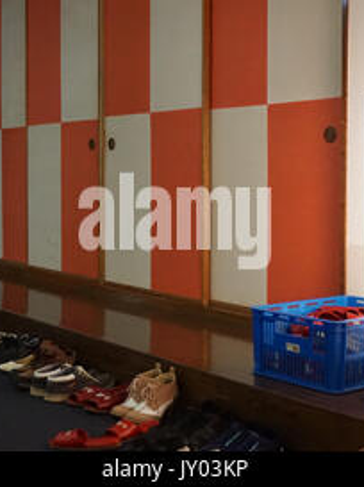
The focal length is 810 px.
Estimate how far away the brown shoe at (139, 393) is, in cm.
299.5
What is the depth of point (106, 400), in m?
3.117
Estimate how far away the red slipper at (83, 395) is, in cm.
318.4
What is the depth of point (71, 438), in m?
2.662
